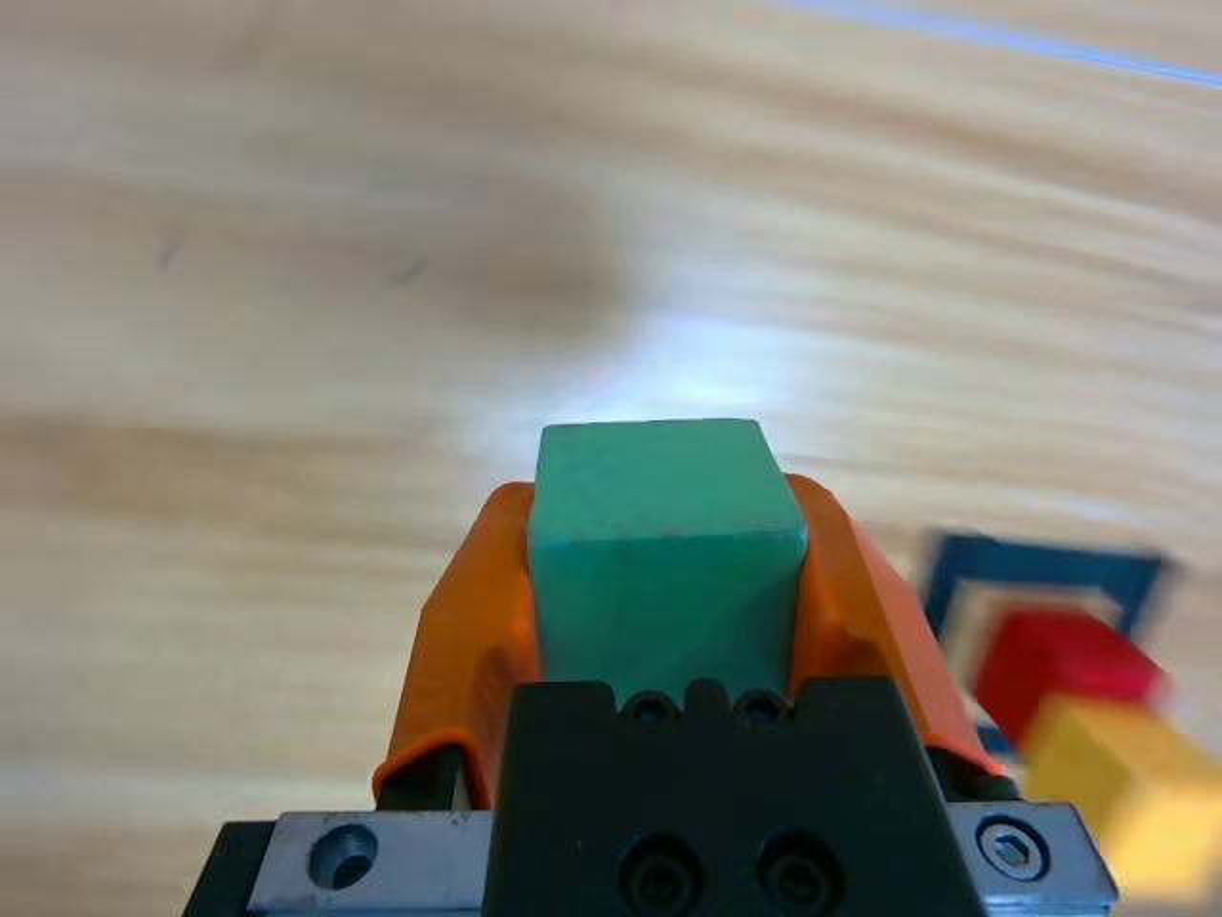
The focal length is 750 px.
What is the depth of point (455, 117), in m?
0.205
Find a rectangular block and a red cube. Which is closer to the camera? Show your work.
Rectangular block: pixel (669, 526), depth ~ 11.3 cm
Red cube: pixel (1045, 650), depth ~ 26.3 cm
Depths: 11.3 < 26.3
Closer: rectangular block
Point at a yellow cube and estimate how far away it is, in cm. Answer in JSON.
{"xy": [1142, 788], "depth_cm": 21.8}
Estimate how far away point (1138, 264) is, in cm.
23.8
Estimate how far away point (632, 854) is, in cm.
6.4
